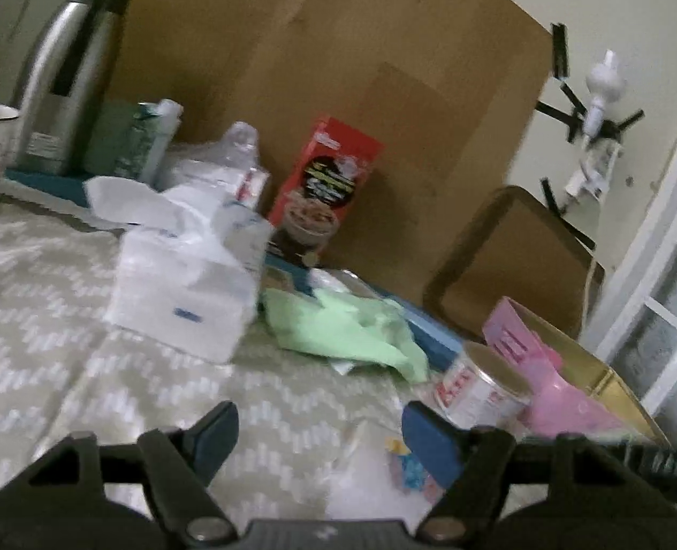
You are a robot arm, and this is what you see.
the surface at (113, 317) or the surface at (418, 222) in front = the surface at (113, 317)
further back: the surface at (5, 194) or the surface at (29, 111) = the surface at (29, 111)
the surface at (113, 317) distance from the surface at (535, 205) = 661 millimeters
